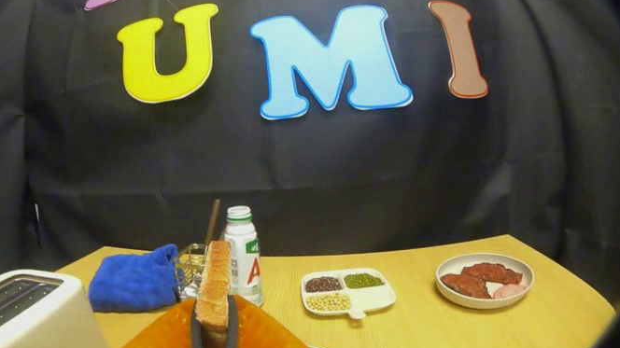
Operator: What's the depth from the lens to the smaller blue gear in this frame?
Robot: I can't spot any smaller blue gear.
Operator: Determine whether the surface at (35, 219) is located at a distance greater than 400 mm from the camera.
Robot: yes
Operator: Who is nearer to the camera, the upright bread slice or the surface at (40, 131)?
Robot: The upright bread slice is the nearer one.
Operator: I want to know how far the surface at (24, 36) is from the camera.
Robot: About 635 mm from the camera.
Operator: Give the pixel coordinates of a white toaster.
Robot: (7, 340)
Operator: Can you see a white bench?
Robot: no
